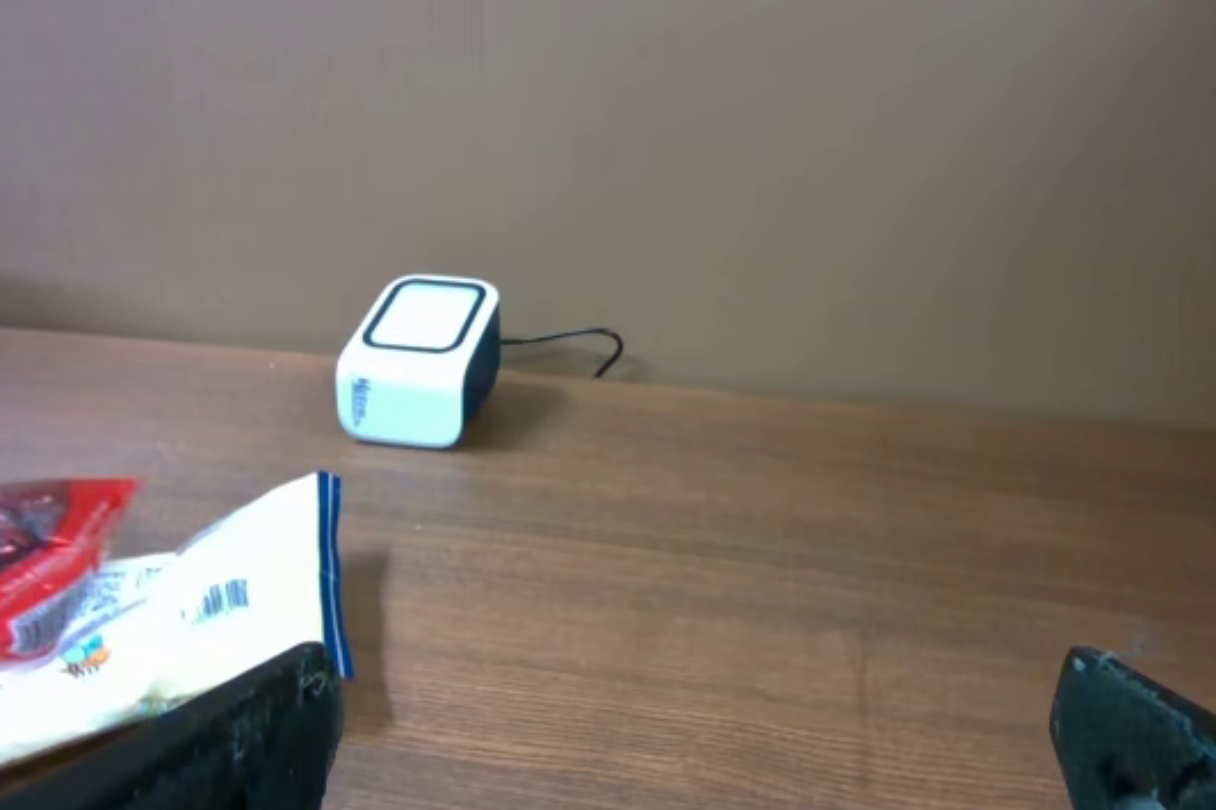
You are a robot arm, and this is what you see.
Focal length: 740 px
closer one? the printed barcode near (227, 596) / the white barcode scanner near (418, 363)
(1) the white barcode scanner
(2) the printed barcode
(2) the printed barcode
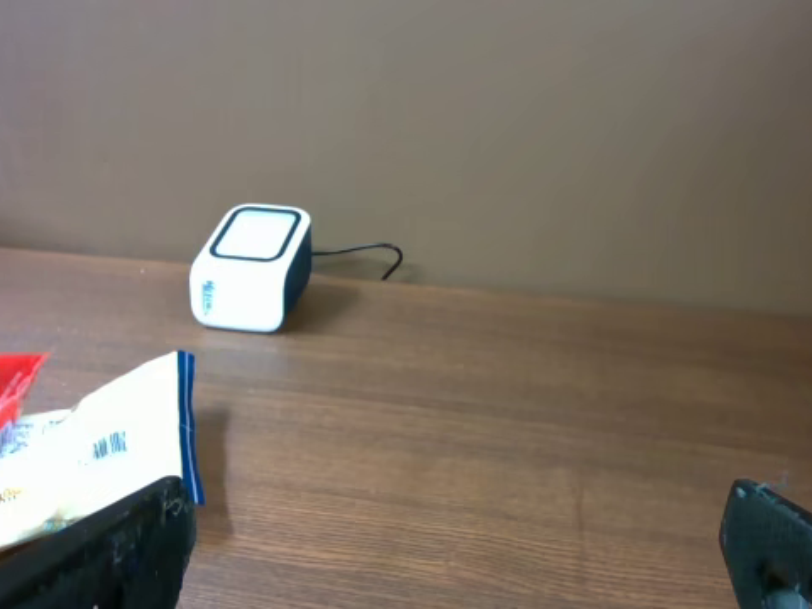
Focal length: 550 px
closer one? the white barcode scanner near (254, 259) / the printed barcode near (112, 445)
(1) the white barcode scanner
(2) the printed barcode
(2) the printed barcode
